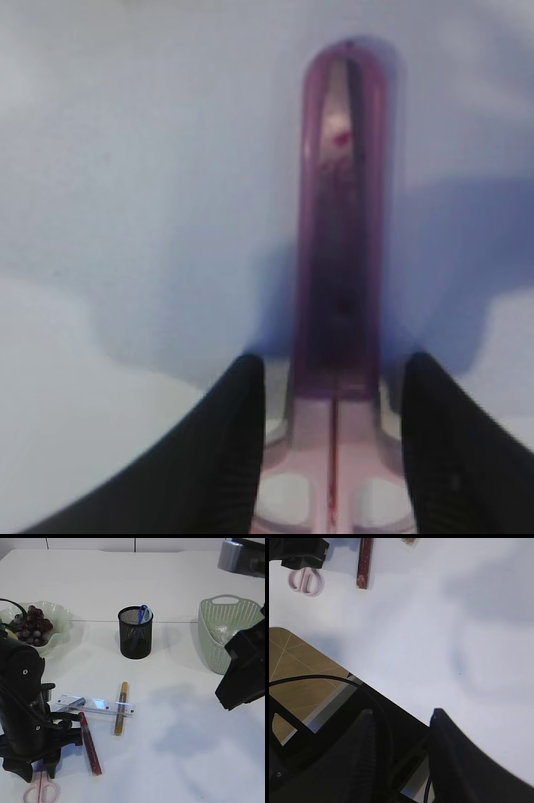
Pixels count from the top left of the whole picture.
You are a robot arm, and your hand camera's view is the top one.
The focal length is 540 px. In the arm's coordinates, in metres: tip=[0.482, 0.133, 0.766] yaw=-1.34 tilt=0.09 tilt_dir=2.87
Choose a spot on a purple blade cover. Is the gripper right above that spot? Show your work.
Purple blade cover: at (342, 222)
Going straight down, the gripper lands at: (334, 392)
Gap right in the picture ≈ 0.001 m
Gap up in the picture ≈ 0.041 m
Picture right, in the arm's axes = (cos(yaw), sin(yaw)) = (cos(-1.34), sin(-1.34)) = (0.229, -0.973)
Picture up, in the arm's axes = (-sin(yaw), cos(yaw)) = (0.973, 0.229)
Move = gap right * picture right + gap up * picture up = 0.001 * (0.229, -0.973) + 0.041 * (0.973, 0.229) = (0.040, 0.008) m
Target = tip + move = (0.482, 0.133) + (0.040, 0.008) = (0.522, 0.141) m
Length of the move = sqrt(0.040^2 + 0.008^2) = 0.041 m
Lined up (within 0.02 m)? 0.041 >= 0.02, so no
